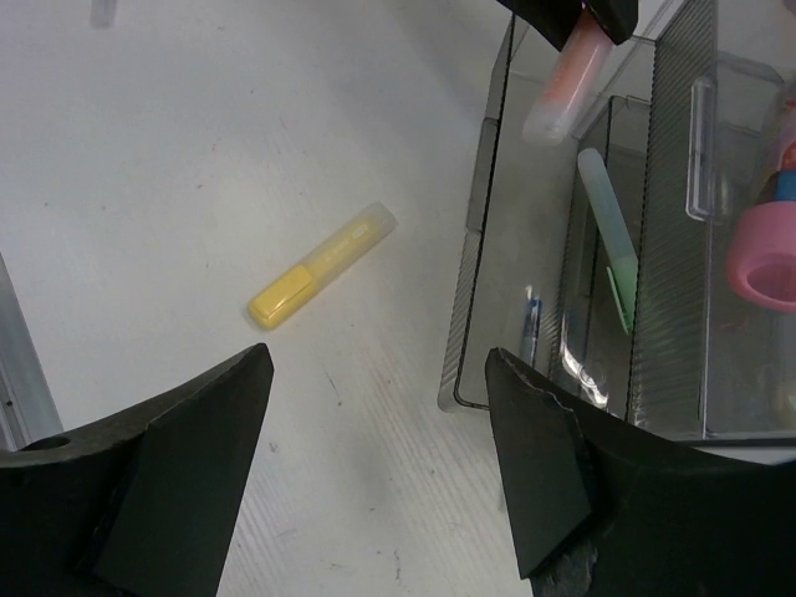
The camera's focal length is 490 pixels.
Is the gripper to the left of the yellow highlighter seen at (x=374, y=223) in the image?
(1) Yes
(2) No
(2) No
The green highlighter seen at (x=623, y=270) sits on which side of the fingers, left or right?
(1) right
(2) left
(1) right
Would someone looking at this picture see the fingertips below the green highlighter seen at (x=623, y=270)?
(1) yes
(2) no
(1) yes
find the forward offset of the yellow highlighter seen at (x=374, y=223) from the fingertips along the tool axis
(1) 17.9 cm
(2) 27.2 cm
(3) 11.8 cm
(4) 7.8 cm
(1) 17.9 cm
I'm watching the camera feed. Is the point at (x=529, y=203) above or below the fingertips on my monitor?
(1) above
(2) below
(1) above
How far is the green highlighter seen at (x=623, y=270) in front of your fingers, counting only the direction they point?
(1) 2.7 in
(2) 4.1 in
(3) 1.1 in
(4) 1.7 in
(2) 4.1 in
